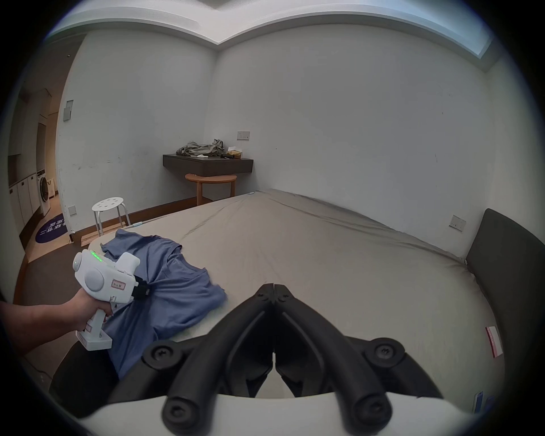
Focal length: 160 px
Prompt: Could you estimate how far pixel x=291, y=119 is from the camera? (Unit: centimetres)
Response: I'd say 127.4 cm.

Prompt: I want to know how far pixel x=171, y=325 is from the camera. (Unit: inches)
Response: The depth is 10.5 in.

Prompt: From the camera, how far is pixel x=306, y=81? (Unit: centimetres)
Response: Pixel x=306, y=81 sits about 107.3 cm away.

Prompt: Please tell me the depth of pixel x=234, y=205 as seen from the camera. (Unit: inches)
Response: Maybe 39.9 in.

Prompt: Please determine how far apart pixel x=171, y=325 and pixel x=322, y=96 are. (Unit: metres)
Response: Looks like 1.626 m.

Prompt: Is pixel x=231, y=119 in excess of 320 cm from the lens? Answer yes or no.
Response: no

